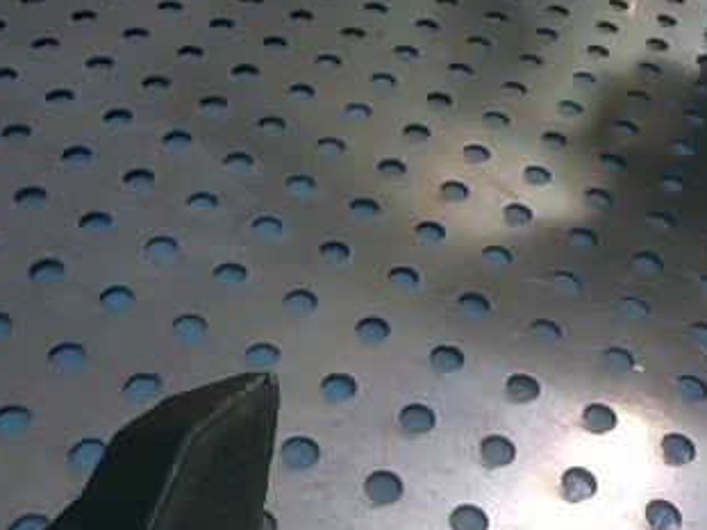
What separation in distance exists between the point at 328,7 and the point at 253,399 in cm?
17.2

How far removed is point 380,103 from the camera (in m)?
0.223

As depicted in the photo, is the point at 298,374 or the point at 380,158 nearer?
the point at 298,374

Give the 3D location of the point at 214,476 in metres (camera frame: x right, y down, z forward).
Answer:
(-0.013, 0.020, 0.085)

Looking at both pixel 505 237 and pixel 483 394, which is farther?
pixel 505 237

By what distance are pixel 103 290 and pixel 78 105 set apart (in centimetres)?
5.8

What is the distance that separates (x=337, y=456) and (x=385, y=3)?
5.85 inches

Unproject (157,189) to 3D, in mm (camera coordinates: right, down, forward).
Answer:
(-41, -16, 195)

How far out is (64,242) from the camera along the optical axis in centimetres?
18.3

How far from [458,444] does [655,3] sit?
0.178 meters

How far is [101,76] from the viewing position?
0.222 meters

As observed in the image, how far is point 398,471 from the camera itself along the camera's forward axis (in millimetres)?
149

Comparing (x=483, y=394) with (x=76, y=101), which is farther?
(x=76, y=101)

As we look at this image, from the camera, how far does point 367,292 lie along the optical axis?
0.583ft

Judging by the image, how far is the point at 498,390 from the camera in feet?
0.534

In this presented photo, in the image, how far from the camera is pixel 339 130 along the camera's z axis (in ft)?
0.702

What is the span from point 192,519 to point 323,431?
78 millimetres

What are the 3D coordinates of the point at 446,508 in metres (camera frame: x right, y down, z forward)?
(0.015, 0.040, 0.145)

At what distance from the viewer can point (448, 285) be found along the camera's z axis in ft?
0.592

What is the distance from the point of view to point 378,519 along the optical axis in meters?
0.143
